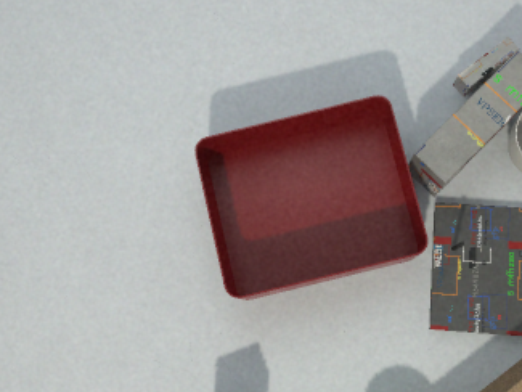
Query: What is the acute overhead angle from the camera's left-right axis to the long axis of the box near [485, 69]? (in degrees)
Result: Approximately 37°.
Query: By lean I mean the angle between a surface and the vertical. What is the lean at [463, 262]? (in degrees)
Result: Approximately 90°.
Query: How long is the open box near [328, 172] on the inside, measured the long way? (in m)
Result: Approximately 0.212 m.
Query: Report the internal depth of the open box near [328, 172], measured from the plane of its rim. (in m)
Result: Approximately 0.086 m.
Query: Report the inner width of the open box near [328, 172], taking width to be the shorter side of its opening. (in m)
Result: Approximately 0.171 m.
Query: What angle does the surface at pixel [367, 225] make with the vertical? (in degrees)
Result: Approximately 90°.
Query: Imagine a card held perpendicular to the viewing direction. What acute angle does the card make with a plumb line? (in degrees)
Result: Approximately 80°.
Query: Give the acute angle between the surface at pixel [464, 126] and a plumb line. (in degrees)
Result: Approximately 90°.
